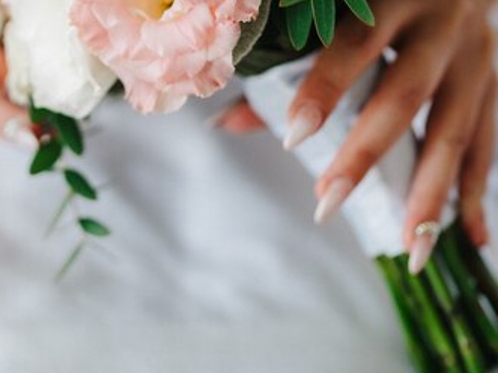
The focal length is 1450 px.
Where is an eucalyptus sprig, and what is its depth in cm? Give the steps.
Pixel: (74, 179)
Opposite edges: (45, 109), (80, 253)
Apparent size = sqrt((80 - 45)^2 + (253 - 109)^2) = 148 px
True size ≈ 6.2 cm
Distance from the camera = focal length * true size / apparent size = 1450 * 6.2 / 148 = 60.7 cm
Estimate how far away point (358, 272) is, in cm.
68.9
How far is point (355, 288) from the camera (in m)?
0.681
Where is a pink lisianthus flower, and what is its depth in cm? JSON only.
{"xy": [161, 6], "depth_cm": 52.8}
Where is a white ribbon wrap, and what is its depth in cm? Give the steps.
Pixel: (322, 146)
Opposite edges: (274, 68), (403, 250)
Apparent size = sqrt((403 - 274)^2 + (250 - 68)^2) = 223 px
True size ≈ 9.8 cm
Distance from the camera = focal length * true size / apparent size = 1450 * 9.8 / 223 = 63.7 cm
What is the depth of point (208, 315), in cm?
66.0
